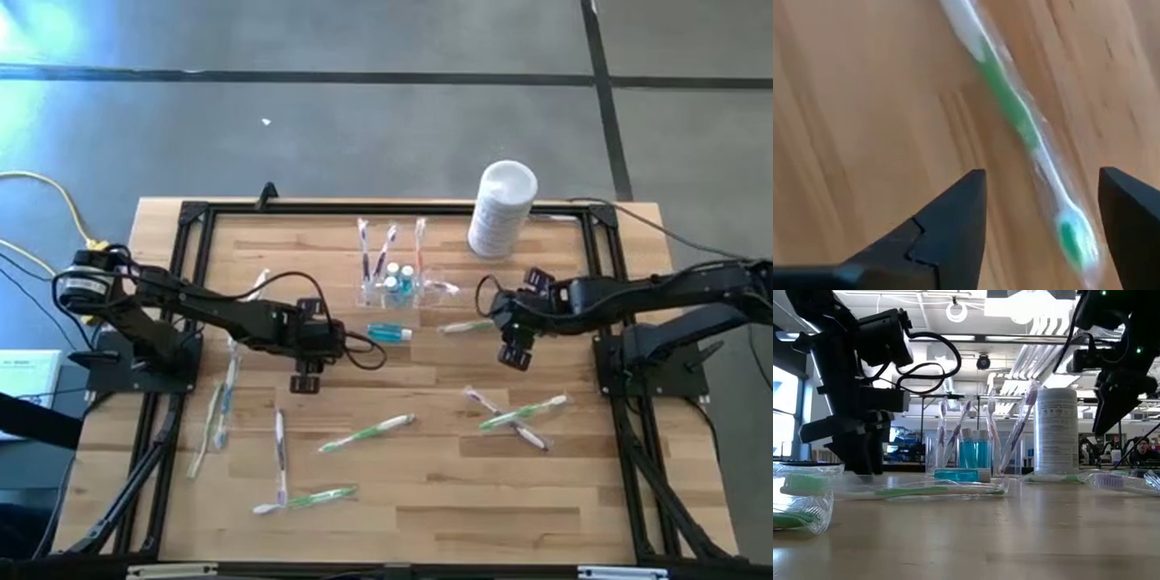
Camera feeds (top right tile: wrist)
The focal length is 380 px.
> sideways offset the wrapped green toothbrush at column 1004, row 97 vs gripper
For the wrapped green toothbrush at column 1004, row 97: 0.015 m left.
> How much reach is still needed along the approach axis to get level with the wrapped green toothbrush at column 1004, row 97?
The wrapped green toothbrush at column 1004, row 97 is 0.089 m ahead.
